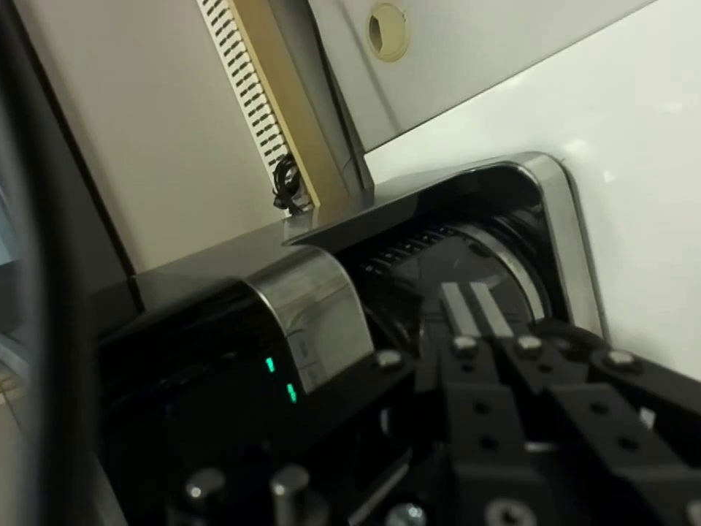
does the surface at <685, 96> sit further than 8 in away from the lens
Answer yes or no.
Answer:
yes
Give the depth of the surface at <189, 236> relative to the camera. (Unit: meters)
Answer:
around 0.600 m
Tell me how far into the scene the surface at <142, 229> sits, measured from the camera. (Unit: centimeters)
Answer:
around 57.6 cm
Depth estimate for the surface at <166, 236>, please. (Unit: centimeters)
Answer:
around 58.7 cm
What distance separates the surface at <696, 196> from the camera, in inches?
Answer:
around 12.7 in
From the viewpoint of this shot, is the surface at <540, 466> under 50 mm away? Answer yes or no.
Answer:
no
